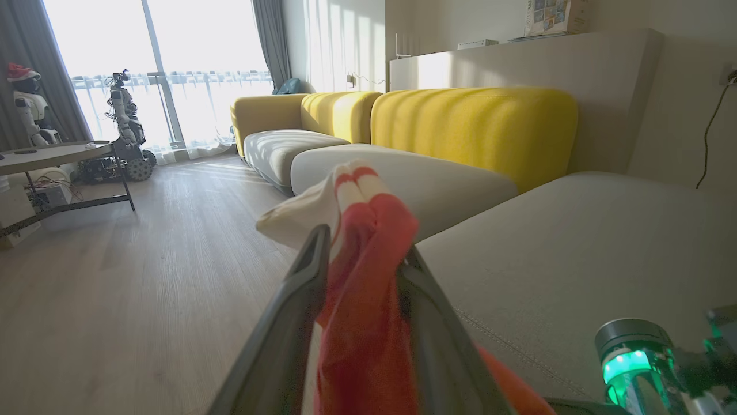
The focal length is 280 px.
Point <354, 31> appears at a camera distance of 8.2 feet.
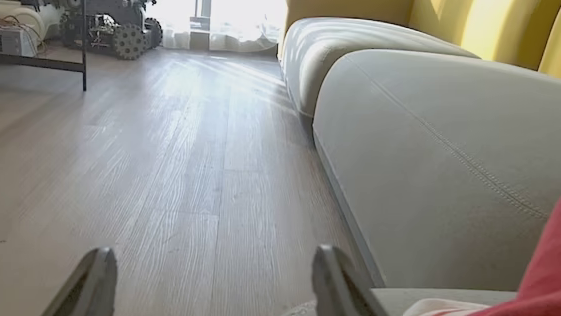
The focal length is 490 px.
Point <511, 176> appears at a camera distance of 1.9 feet.
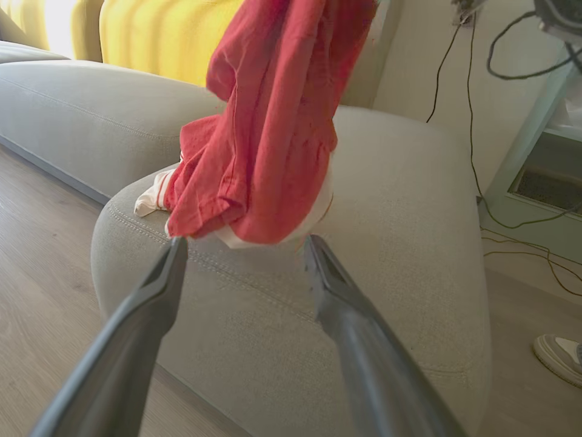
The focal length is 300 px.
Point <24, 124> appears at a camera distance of 3.0 feet.
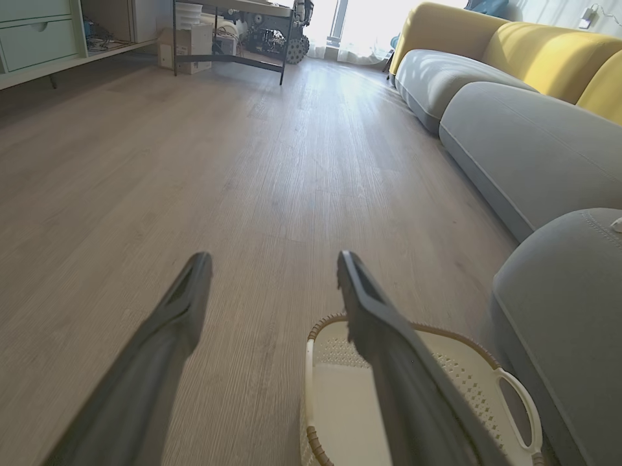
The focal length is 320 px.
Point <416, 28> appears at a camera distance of 8.5 feet.
